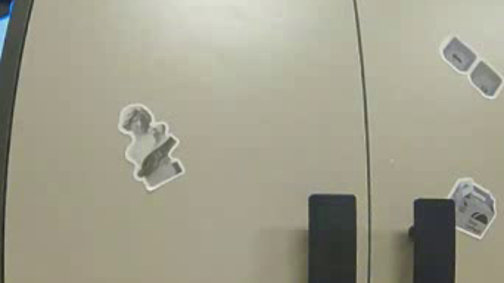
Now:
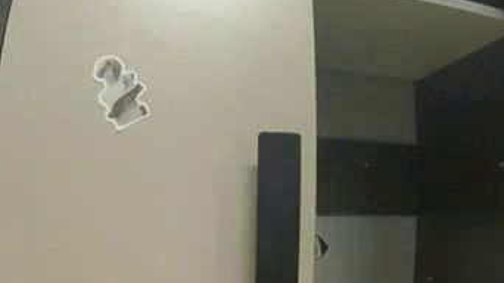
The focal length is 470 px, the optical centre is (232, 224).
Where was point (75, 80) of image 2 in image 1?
[101, 131]
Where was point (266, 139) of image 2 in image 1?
[316, 202]
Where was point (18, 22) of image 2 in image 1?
[34, 57]
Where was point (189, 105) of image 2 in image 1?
[227, 156]
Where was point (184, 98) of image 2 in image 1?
[222, 148]
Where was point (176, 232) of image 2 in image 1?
out of view
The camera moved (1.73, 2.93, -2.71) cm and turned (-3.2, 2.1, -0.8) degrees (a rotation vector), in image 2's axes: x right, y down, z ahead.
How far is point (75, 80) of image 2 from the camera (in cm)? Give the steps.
Match in image 1: (101, 131)
Lens distortion: too large to triangulate
Depth ≈ 31.2 cm
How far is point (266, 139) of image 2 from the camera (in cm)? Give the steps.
Match in image 1: (316, 202)
Lens distortion: too large to triangulate
Depth ≈ 30.2 cm
